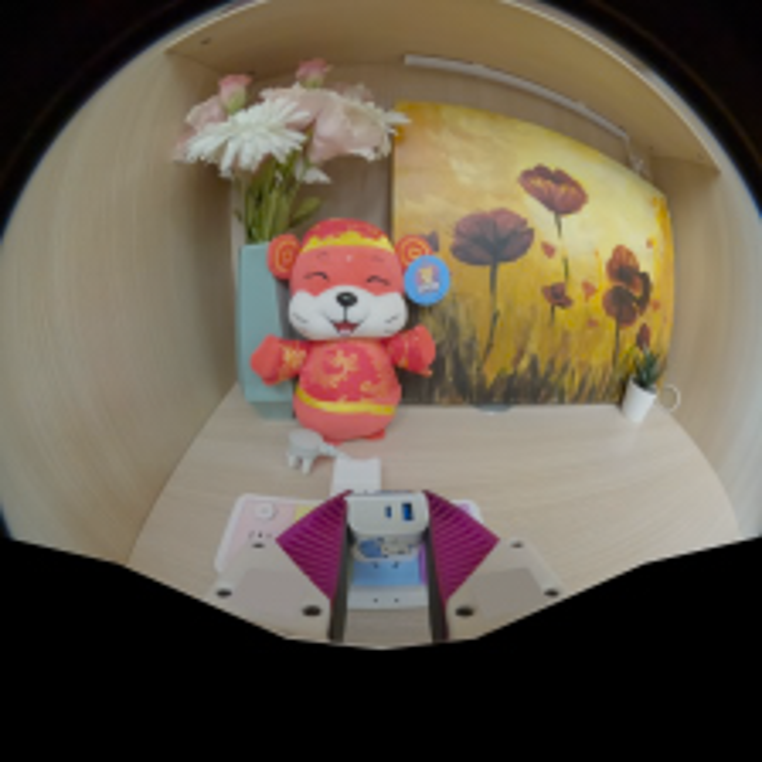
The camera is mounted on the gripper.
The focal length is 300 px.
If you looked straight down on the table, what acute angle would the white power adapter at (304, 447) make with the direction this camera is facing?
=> 60 degrees
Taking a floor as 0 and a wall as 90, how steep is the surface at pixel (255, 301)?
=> 82 degrees
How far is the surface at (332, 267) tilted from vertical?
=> 33 degrees
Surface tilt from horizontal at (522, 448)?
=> 0 degrees
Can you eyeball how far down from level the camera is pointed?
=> 30 degrees
